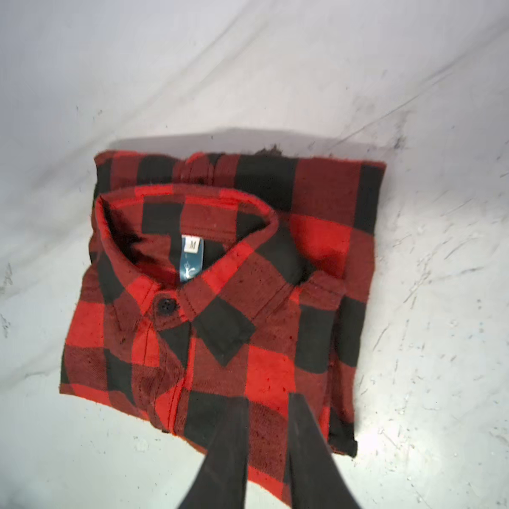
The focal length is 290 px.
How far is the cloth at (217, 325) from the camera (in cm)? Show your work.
True size ≈ 19.2 cm
Endpoints: (205, 447), (234, 154)
Size in the image = √((234 − 205)² + (447 − 154)²) = 294 px
Depth = focal length × true size ÷ size in the image = 290 × 19.2 ÷ 294 = 18.9 cm
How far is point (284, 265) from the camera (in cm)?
18.1
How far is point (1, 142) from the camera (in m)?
0.354
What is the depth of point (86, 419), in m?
0.308
